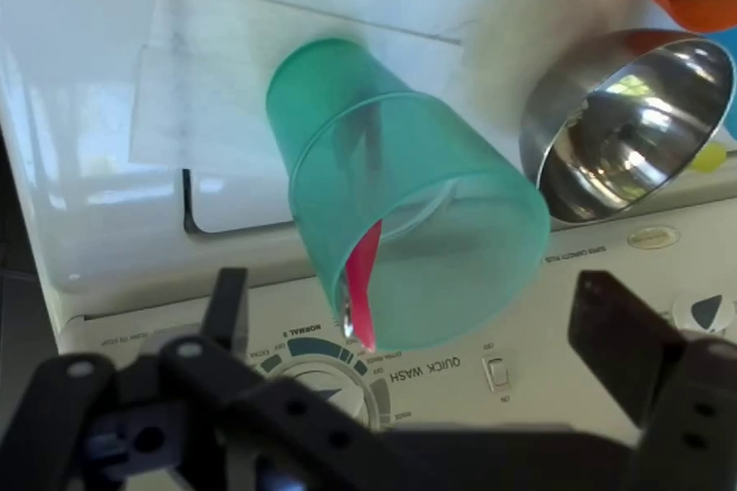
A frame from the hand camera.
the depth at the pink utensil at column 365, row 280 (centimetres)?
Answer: 21.7 centimetres
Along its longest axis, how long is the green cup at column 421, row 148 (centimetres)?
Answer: 15.2 centimetres
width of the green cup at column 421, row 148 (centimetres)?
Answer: 8.2 centimetres
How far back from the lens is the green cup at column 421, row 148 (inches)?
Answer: 8.4 inches
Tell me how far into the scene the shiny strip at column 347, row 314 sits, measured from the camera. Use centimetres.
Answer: 20.6 centimetres
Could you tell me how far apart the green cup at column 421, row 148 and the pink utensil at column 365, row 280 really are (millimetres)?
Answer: 51 millimetres
